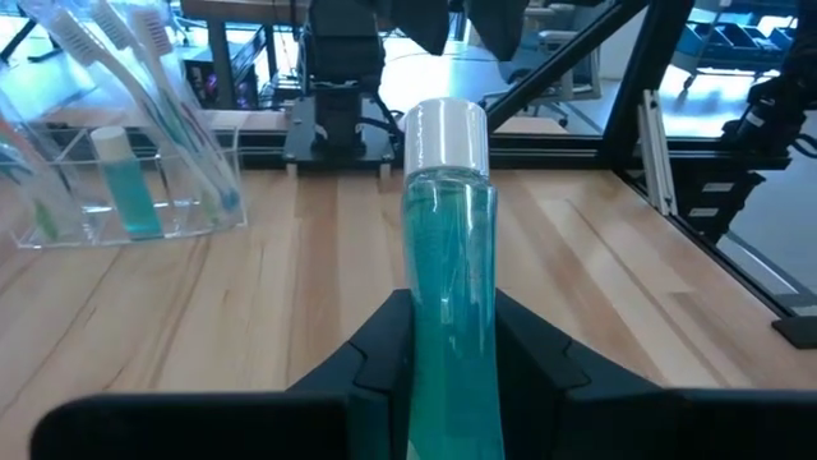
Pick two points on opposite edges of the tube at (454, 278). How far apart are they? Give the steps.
True size ~ 2.0 cm
Endpoints: (406, 280), (494, 277)
Apparent size = sqrt((494 - 406)**2 + (280 - 277)**2) = 88 px
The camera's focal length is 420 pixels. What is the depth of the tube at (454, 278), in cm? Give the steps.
Distance = focal length * true size / apparent size = 420 * 2.0 / 88 = 9.5 cm
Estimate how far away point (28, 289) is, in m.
0.305
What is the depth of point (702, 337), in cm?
31.9
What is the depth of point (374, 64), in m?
0.429
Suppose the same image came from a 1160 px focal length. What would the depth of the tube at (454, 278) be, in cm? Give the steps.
Distance = focal length * true size / apparent size = 1160 * 2.0 / 88 = 26.4 cm
